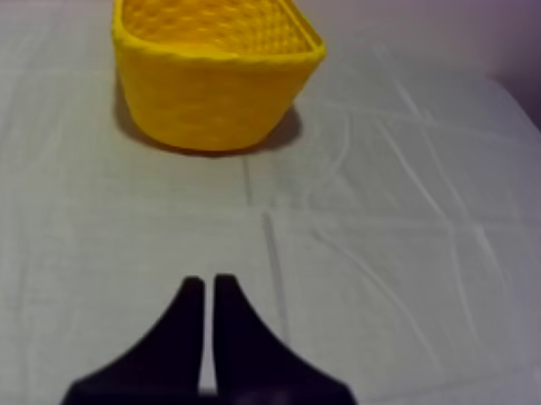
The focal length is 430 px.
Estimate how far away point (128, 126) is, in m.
0.378
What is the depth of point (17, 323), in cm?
24.3
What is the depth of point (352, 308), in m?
0.300
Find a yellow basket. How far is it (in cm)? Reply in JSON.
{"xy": [219, 57], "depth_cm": 28.7}
